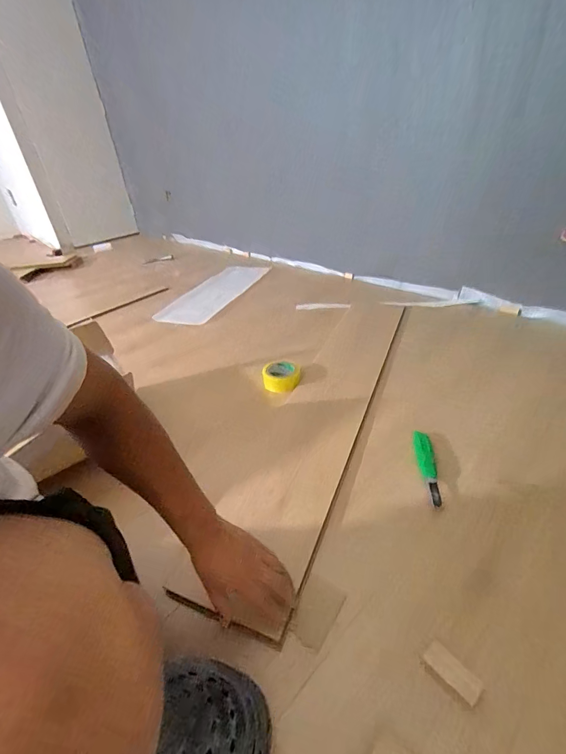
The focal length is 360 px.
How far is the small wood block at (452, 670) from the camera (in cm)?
46.1
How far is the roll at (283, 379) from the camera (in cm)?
105.9
